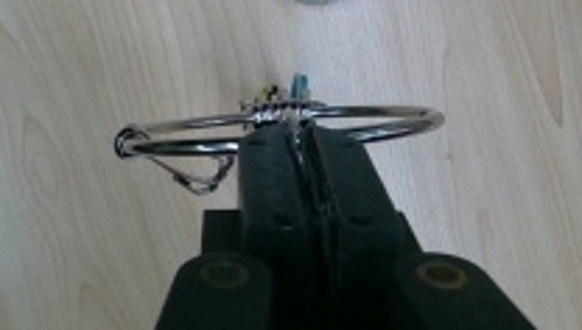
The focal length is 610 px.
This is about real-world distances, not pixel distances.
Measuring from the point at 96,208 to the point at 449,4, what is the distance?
0.719ft

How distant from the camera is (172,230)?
331 mm

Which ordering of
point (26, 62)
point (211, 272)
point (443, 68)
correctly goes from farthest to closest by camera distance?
point (443, 68), point (26, 62), point (211, 272)

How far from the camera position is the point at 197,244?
0.333 meters

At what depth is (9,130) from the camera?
31.5 cm

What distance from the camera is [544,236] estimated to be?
0.353m

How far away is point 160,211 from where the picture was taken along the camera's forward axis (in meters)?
0.329

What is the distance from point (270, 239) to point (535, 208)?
0.303m

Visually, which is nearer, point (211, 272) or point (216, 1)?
point (211, 272)

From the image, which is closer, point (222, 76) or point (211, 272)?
point (211, 272)

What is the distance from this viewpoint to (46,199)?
321 mm

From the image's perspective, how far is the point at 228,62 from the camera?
321mm

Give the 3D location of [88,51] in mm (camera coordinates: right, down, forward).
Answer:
(-108, -60, 313)

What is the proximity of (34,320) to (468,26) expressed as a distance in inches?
11.25

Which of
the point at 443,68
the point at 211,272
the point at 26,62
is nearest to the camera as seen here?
the point at 211,272

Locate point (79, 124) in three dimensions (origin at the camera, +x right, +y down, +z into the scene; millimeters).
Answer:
(-114, -22, 318)

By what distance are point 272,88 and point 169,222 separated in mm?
92

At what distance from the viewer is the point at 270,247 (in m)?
0.080

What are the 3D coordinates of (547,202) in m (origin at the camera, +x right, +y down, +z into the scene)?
(0.141, 0.021, 0.350)

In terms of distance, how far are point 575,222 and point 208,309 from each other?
1.090ft

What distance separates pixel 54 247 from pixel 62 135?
6.2 cm

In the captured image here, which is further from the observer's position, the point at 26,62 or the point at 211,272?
the point at 26,62

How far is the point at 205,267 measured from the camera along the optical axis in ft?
0.241
